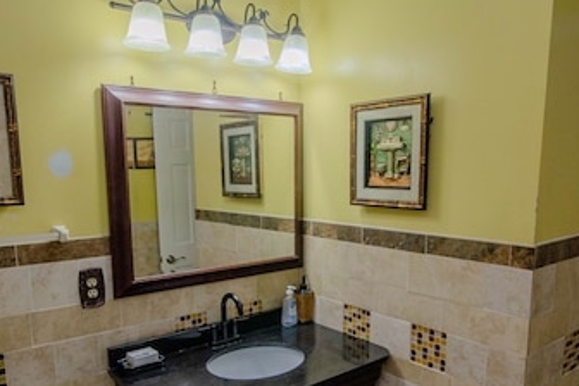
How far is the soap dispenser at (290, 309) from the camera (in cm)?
218.2
